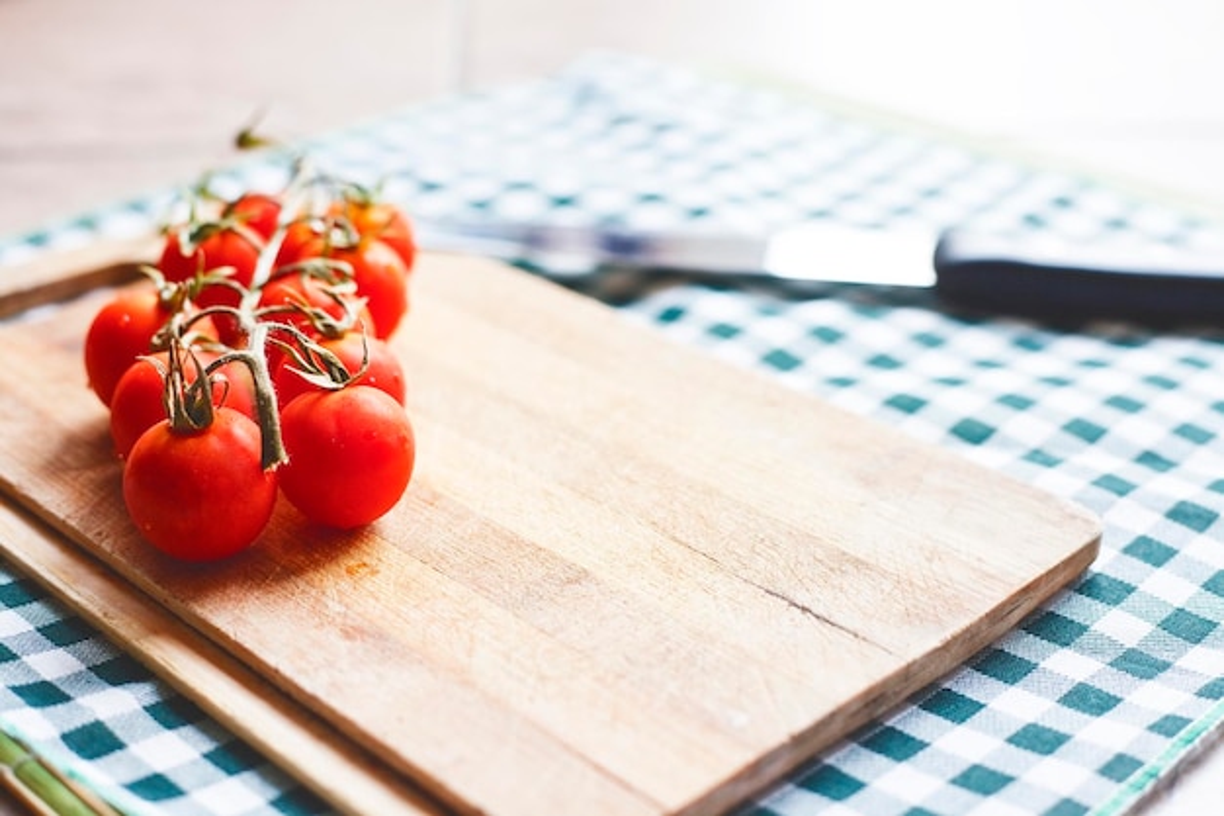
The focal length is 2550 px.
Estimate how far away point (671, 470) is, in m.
0.585
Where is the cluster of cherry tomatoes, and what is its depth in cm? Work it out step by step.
Location: (261, 366)
Edges: (178, 554), (343, 182)
Size in pixels = √((343 − 178)² + (554 − 182)²) = 407 px
True size ≈ 8.9 cm
Distance from the camera = focal length × true size / size in pixels = 2550 × 8.9 / 407 = 55.8 cm
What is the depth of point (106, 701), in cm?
52.2
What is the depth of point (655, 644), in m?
0.521
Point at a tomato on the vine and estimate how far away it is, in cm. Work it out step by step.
Location: (200, 488)
Edges: (126, 503), (274, 472)
Size in pixels = √((274 − 126)² + (503 − 472)²) = 151 px
True size ≈ 3.2 cm
Distance from the camera = focal length × true size / size in pixels = 2550 × 3.2 / 151 = 54.0 cm
